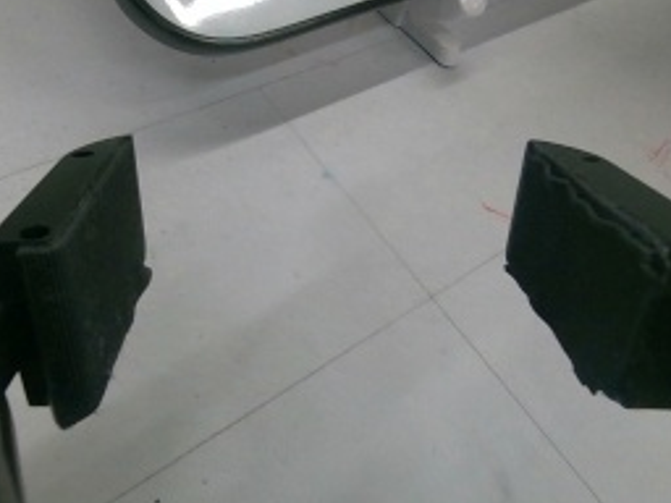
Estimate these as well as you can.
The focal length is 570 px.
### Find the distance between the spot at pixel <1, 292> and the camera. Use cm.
The camera is 7.4 centimetres from the spot at pixel <1, 292>.

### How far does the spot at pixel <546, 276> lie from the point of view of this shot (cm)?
Roughly 10.2 centimetres from the viewpoint.

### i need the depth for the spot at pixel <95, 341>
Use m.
The depth is 0.081 metres.

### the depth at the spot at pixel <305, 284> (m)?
The spot at pixel <305, 284> sits about 0.158 metres away.

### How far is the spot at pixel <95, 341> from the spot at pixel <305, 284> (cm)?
Roughly 8.1 centimetres.

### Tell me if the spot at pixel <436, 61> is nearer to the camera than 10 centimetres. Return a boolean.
False

